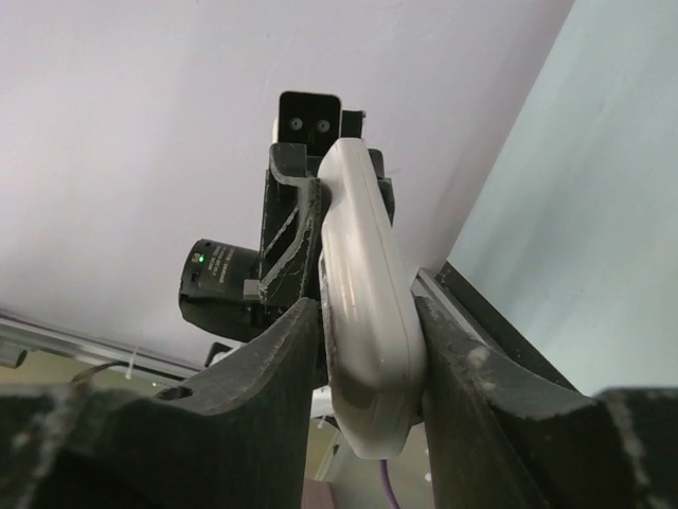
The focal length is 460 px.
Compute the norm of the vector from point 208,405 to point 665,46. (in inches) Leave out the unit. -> 19.7
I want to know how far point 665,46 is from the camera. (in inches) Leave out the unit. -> 15.5
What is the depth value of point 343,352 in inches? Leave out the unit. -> 5.1
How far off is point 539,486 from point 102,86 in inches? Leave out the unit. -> 27.8
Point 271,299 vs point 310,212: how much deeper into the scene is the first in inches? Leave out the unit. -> 2.1
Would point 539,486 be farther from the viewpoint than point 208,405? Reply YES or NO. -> NO
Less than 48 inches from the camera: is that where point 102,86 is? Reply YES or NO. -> YES
